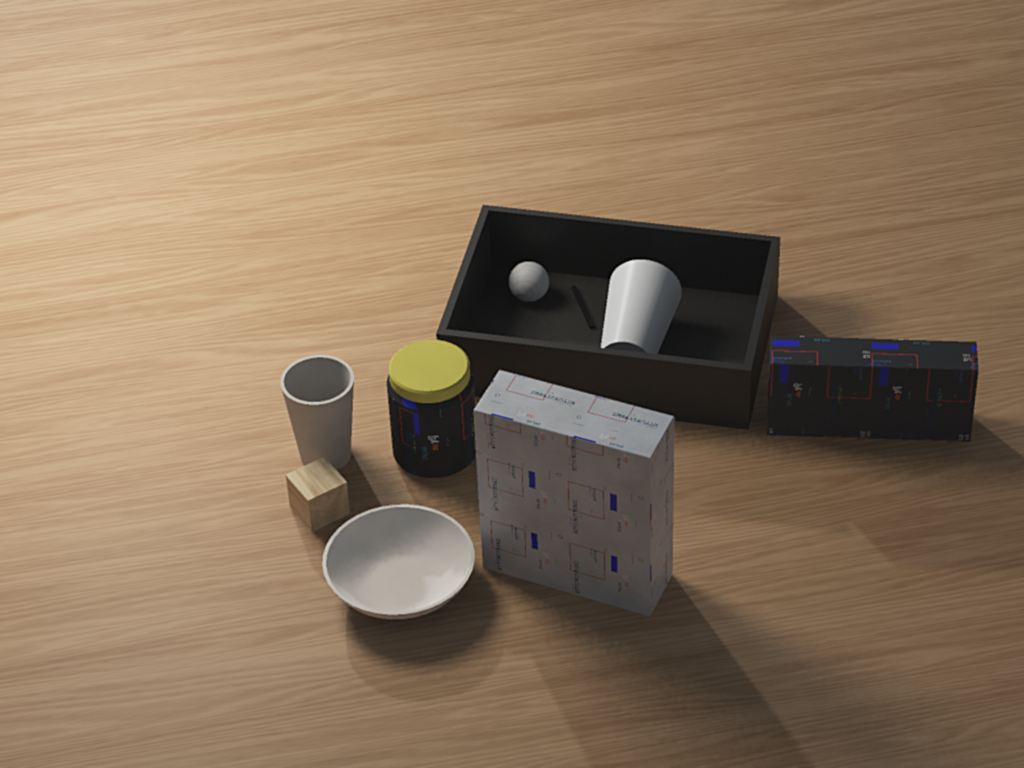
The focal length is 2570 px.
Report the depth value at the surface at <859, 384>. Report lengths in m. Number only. 2.37
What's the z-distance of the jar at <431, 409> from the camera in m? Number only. 2.33
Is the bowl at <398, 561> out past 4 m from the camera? No
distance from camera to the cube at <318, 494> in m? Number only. 2.32
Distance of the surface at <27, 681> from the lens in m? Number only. 2.22
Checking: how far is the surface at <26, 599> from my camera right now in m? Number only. 2.30
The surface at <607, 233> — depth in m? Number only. 2.56
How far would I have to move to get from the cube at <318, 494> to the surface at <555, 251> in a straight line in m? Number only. 0.41
